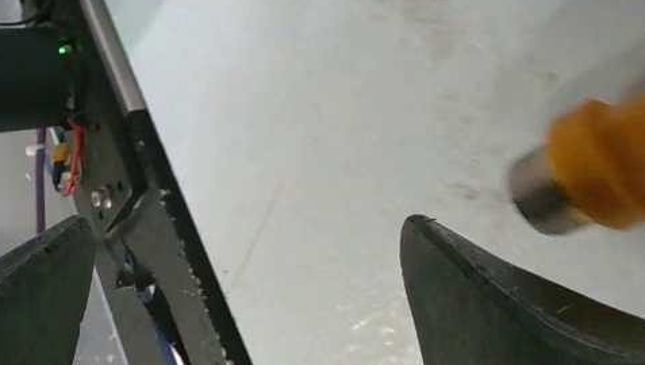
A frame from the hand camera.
<question>Tell me the distance from the camera to the spot at (410, 34). (Unit: cm) Number only.</question>
<answer>17.6</answer>
<question>Depth estimate for the spot at (426, 189), please. (Unit: cm) Number only.</question>
<answer>18.2</answer>
<question>Could you tell me how far apart the spot at (563, 226) and the spot at (426, 189) really are (cm)? Number only.</question>
<answer>5.0</answer>
